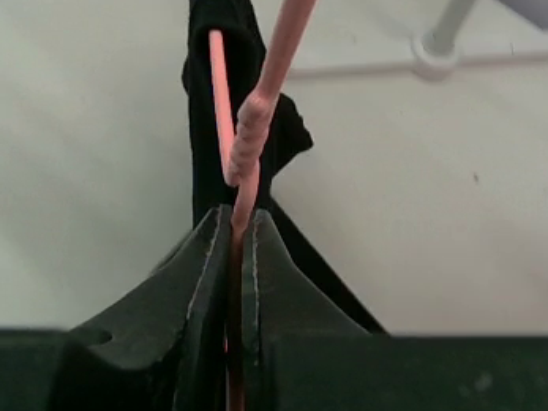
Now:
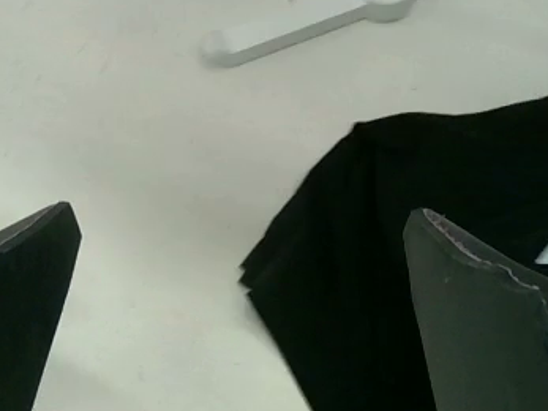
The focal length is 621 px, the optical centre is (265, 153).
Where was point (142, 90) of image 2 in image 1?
hidden
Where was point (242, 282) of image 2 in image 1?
hidden
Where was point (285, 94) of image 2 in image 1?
[327, 115]
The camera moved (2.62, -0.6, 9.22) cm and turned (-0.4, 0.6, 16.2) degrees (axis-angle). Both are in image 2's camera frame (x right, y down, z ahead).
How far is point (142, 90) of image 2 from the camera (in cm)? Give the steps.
Match in image 1: hidden, so can't triangulate
Depth ~ 58.8 cm
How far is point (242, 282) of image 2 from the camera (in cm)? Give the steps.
Match in image 1: hidden, so can't triangulate
Depth ~ 50.4 cm
